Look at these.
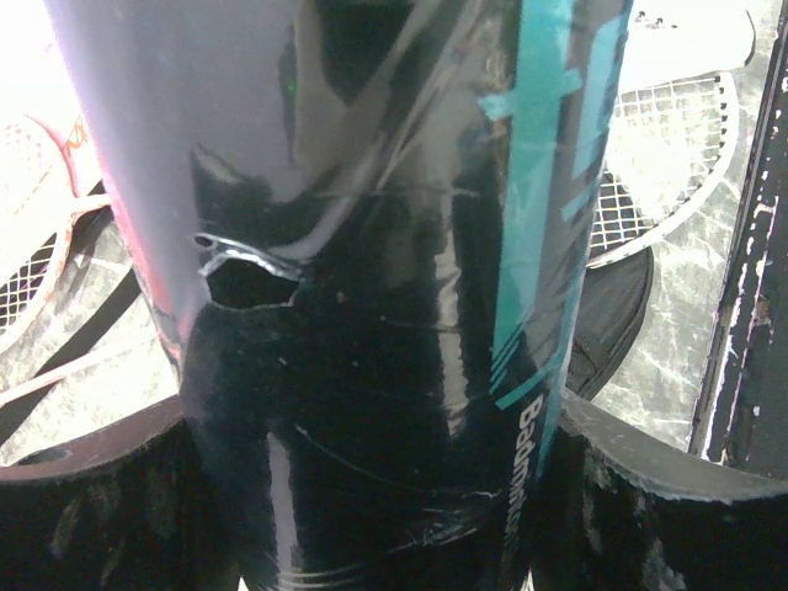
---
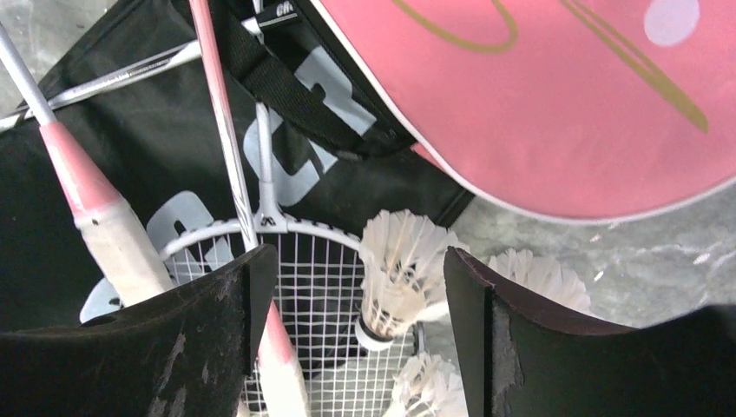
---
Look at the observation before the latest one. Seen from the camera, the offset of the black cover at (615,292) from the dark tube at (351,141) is 12 cm right, 1 cm down and 23 cm forward.
